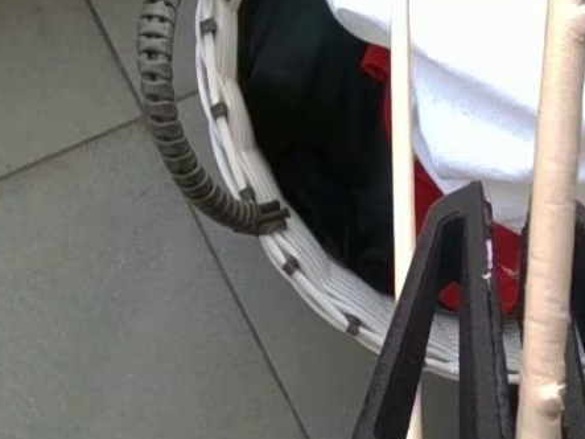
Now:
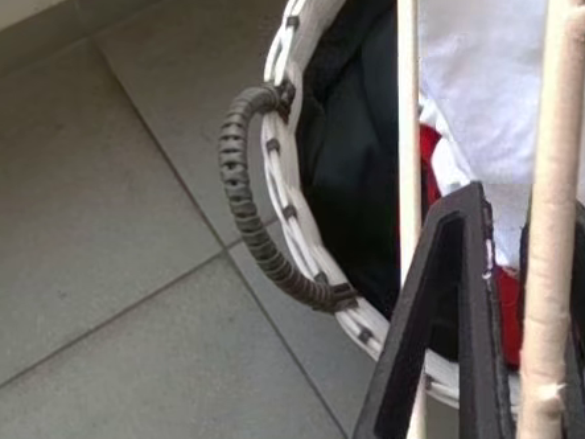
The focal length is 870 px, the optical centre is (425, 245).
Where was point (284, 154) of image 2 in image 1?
[221, 38]
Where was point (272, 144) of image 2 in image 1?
[208, 26]
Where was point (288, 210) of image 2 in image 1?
[218, 108]
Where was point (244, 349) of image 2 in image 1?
[155, 229]
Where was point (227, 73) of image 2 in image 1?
out of view
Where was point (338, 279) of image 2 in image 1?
[269, 195]
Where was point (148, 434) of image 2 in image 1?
[37, 307]
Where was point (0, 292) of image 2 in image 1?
out of view
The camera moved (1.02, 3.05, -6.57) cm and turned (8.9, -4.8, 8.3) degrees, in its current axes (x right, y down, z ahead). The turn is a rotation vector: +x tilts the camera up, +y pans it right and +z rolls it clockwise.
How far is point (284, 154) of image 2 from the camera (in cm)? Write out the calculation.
Match in image 1: (221, 38)
Lens distortion: small
Corrected for the turn = (221, 38) rotated by (-8.9, 4.8, -8.3) degrees = (283, 204)
Parallax in y = 204 - 154 = 50 px
Pixels from centre = 204 - 245 = -41 px
Depth = (focal length * move down - pixels from centre * move ahead) / parallax = (870 * 3.05 - (-41) * (-6.57)) / 50 = (2653.5 - 269.37) / 50 = 2384.13 / 50 = 47.7 cm
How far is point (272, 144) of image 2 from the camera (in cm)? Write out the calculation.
Match in image 1: (208, 26)
Lens distortion: small
Corrected for the turn = (208, 26) rotated by (-8.9, 4.8, -8.3) degrees = (270, 194)
Parallax in y = 194 - 144 = 50 px
Pixels from centre = 194 - 245 = -51 px
Depth = (focal length * move down - pixels from centre * move ahead) / parallax = (870 * 3.05 - (-51) * (-6.57)) / 50 = (2653.5 - 335.07) / 50 = 2318.43 / 50 = 46.4 cm
